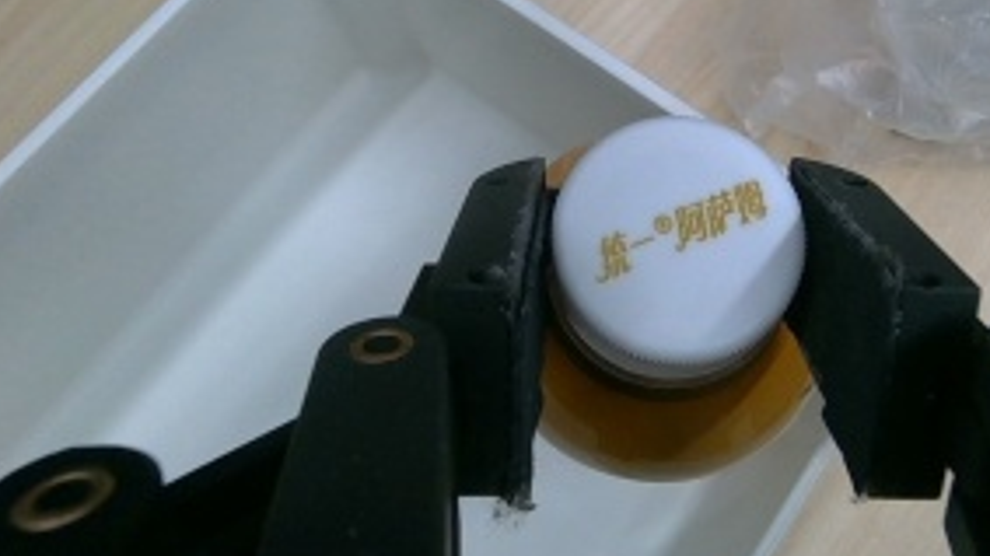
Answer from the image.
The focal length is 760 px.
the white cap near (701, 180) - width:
0.029 m
